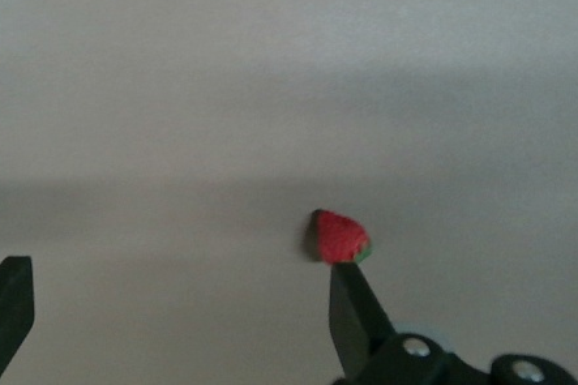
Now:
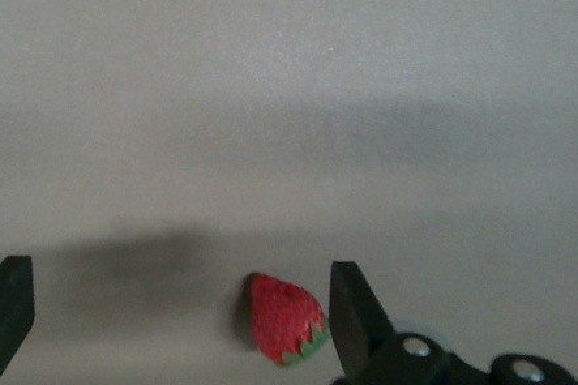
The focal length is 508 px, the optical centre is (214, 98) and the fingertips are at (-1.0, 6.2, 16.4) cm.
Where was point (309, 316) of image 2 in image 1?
[359, 238]
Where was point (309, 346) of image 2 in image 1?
[359, 256]
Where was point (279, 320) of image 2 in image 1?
[339, 239]
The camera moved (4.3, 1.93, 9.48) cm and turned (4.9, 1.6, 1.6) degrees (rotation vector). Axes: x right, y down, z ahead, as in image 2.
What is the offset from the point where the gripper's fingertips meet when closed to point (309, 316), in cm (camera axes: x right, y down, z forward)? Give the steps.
Match in image 1: (359, 238)
Lens distortion: small
Corrected for the turn = (359, 238) rotated by (-4.9, -1.6, -1.6) degrees = (352, 281)
Shift in x = 352 - 309 = 43 px
Pixels from centre = 352 - 214 = 138 px
Depth = (focal length * move right - pixels from centre * move ahead) / shift = (508 * 4.3 - 138 * 9.48) / 43 = (2184.4 - 1308.24) / 43 = 876.16 / 43 = 20.4 cm
Right of the camera = (x - centre x) * depth / focal length = (309 - 214) * 20.4 / 508 = 3.8 cm
Down from the camera = (y - centre y) * depth / focal length = (316 - 98) * 20.4 / 508 = 8.8 cm
From the fingertips = (right, down, depth) - fingertips = (3.8, 8.8, 20.4) - (-1.0, 6.2, 16.4) = (4.8, 2.6, 4.0) cm
Is that point where the fingertips would close? no
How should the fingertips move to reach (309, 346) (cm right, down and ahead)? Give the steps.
Match in image 1: (359, 256)
Lens distortion: small
Corrected for the turn = (359, 256) rotated by (-4.9, -1.6, -1.6) degrees = (353, 300)
Shift in y = 300 - 346 = -46 px
Pixels from centre = 300 - 98 = 202 px
Depth = (focal length * move down - pixels from centre * move ahead) / shift = (508 * 1.93 - 202 * 9.48) / (-46) = (980.44 - 1914.96) / (-46) = -934.52 / (-46) = 20.3 cm
Right of the camera = (x - centre x) * depth / focal length = (309 - 214) * 20.3 / 508 = 3.8 cm
Down from the camera = (y - centre y) * depth / focal length = (346 - 98) * 20.3 / 508 = 9.9 cm
From the fingertips = (right, down, depth) - fingertips = (3.8, 9.9, 20.3) - (-1.0, 6.2, 16.4) = (4.8, 3.7, 3.9) cm
Is that point where the fingertips would close? no
